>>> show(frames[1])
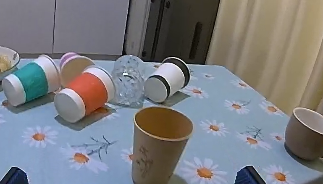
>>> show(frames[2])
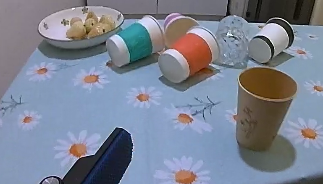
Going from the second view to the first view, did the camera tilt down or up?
up

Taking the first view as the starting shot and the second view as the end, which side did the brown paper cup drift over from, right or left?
left

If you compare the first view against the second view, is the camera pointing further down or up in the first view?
up

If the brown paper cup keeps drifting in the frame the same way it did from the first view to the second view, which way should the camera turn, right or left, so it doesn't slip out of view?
right

